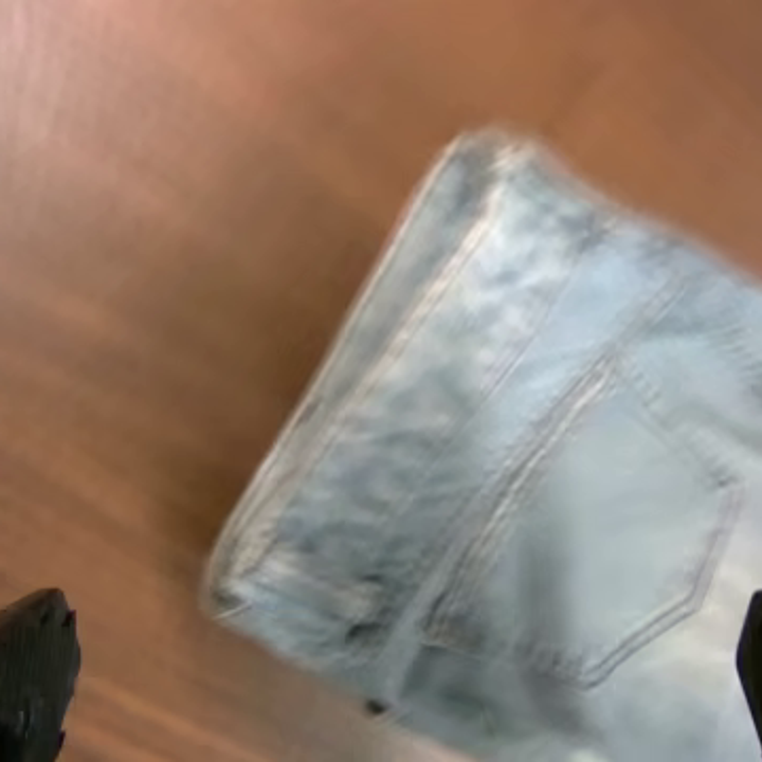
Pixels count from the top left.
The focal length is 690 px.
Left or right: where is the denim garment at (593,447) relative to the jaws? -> Right.
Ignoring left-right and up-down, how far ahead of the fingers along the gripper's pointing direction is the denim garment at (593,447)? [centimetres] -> 16.8 cm.
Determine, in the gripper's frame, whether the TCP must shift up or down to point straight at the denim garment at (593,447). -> Down.
